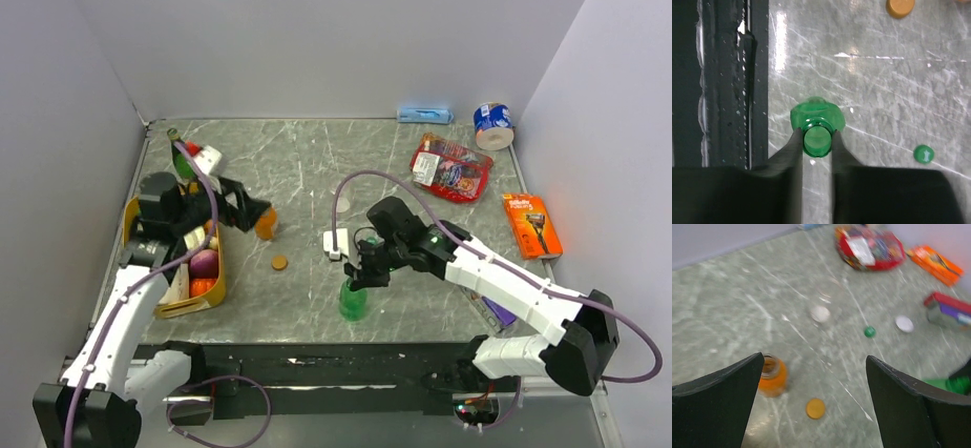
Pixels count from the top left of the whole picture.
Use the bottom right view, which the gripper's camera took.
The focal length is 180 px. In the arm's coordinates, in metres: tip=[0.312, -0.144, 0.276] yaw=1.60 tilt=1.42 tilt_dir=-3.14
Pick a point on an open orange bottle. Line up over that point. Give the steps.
Open orange bottle: at (771, 376)
Where the gripper would land: (798, 410)
Offset right in the image ≈ -0.051 m
Offset up in the image ≈ 0.035 m
Image right, in the arm's axes = (cos(yaw), sin(yaw)) = (cos(1.60), sin(1.60)) = (-0.029, 1.000)
Image up, in the arm's axes = (-sin(yaw), cos(yaw)) = (-1.000, -0.029)
Move = offset right × image right + offset up × image up = -0.051 × (-0.029, 1.000) + 0.035 × (-1.000, -0.029) = (-0.034, -0.052) m
Target = tip + move = (0.312, -0.144) + (-0.034, -0.052) = (0.278, -0.196) m
Distance to move = √((-0.034)² + (-0.052)²) = 0.062 m
Already lined up (within 0.02 m)? 0.062 ≥ 0.02, so no
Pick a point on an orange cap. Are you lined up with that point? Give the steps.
Orange cap: at (815, 408)
Where the gripper would land: (798, 410)
Offset right in the image ≈ 0.034 m
Offset up in the image ≈ 0.004 m
Image right, in the arm's axes = (cos(yaw), sin(yaw)) = (cos(1.60), sin(1.60)) = (-0.029, 1.000)
Image up, in the arm's axes = (-sin(yaw), cos(yaw)) = (-1.000, -0.029)
Move = offset right × image right + offset up × image up = 0.034 × (-0.029, 1.000) + 0.004 × (-1.000, -0.029) = (-0.005, 0.034) m
Target = tip + move = (0.312, -0.144) + (-0.005, 0.034) = (0.307, -0.110) m
Distance to move = √((-0.005)² + 0.034²) = 0.034 m
Lined up (within 0.02 m)? 0.034 ≥ 0.02, so no
